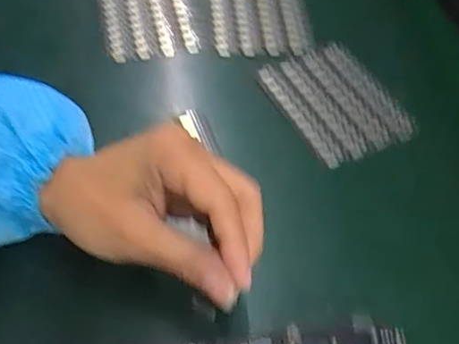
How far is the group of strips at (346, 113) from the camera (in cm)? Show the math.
Opposite edges: (258, 70), (414, 133)
True size ≈ 12.7 cm
Size in the image = √((414 - 258)² + (133 - 70)²) = 168 px
Focal length ≈ 510 px
Depth = focal length · true size / size in the image = 510 · 12.7 / 168 = 38.6 cm
